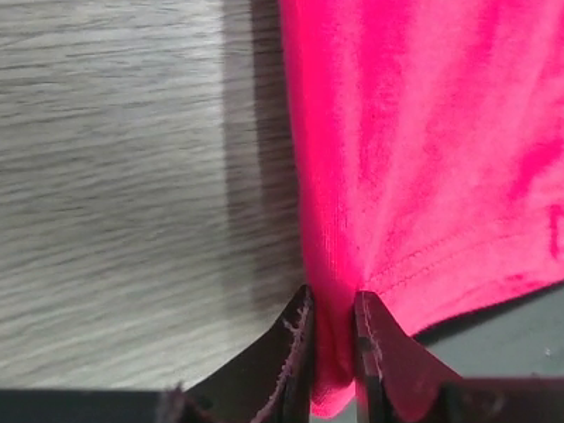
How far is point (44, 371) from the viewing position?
13.6 centimetres

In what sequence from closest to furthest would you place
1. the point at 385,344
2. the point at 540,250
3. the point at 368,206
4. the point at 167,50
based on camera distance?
the point at 385,344 → the point at 167,50 → the point at 368,206 → the point at 540,250

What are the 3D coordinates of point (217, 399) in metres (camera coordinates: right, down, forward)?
(-0.009, 0.026, 0.077)

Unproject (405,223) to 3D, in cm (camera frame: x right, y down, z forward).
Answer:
(3.5, 0.3, 15.6)

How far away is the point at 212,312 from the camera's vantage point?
0.15m

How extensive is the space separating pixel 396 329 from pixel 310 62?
0.06 m

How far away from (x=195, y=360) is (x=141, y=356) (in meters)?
0.01

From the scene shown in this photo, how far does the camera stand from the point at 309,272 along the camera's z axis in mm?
147

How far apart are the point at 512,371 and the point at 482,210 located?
9.9 centimetres

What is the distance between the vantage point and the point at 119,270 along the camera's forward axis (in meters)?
0.14

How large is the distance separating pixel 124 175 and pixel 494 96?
0.10 m

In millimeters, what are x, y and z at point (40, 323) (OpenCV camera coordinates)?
(-54, 25, 131)

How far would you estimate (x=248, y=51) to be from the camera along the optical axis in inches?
5.06

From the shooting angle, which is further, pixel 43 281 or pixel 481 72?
pixel 481 72

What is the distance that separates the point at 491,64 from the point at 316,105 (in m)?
0.06

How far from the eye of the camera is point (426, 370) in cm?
8.6

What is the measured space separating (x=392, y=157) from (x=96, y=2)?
7.7cm

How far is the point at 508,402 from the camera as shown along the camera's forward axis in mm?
32

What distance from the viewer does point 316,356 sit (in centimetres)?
14.3

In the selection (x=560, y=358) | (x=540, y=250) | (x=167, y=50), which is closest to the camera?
(x=167, y=50)

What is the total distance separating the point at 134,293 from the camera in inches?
5.46

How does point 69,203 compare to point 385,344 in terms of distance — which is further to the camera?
point 69,203

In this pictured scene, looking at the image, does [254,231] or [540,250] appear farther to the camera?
[540,250]
